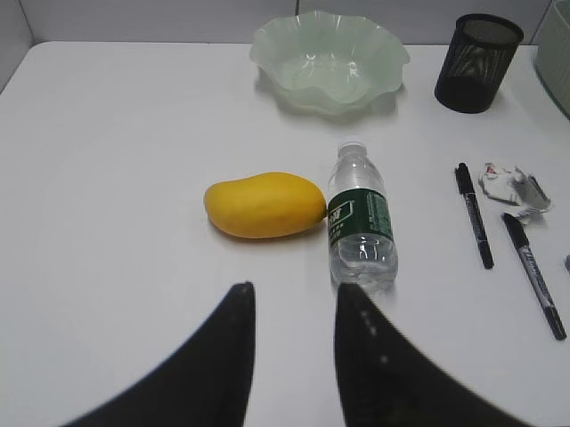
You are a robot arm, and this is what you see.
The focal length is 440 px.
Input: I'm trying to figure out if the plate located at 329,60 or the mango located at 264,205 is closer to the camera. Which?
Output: The mango.
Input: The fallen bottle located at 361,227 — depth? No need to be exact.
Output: 0.38 m.
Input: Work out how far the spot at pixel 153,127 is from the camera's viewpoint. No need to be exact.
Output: 0.55 m.
